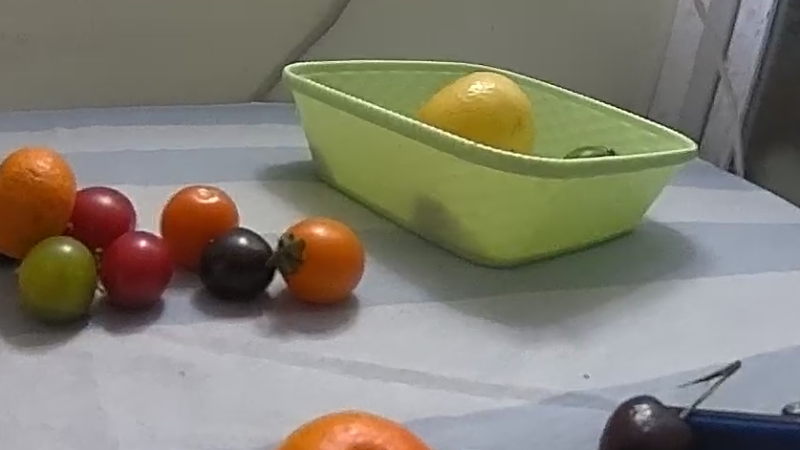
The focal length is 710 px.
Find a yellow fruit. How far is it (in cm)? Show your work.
Position in the image: (486, 109)
Opposite edges: (436, 92), (533, 122)
Size in pixels = √((533 − 436)² + (122 − 92)²) = 102 px
Physical size ≈ 4.7 cm
Distance from the camera = focal length × physical size / size in pixels = 710 × 4.7 / 102 = 32.7 cm
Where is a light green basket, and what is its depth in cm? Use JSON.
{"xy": [502, 208], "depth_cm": 26.8}
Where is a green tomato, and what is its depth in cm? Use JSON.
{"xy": [55, 277], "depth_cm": 20.3}
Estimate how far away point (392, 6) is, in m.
0.52
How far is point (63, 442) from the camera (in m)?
0.17
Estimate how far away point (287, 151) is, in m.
0.39
